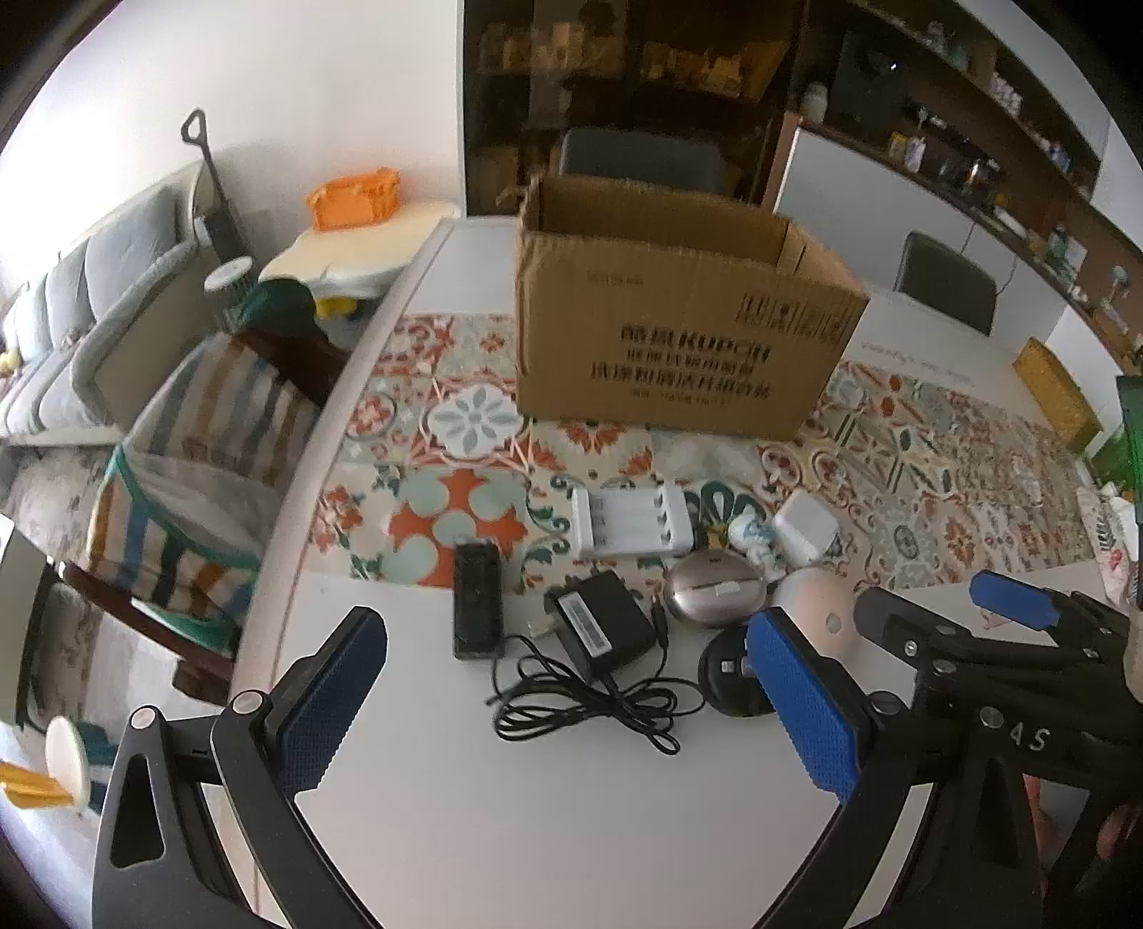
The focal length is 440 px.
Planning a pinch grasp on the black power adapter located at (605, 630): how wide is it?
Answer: 0.046 meters
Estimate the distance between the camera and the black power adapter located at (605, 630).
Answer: 0.219 meters
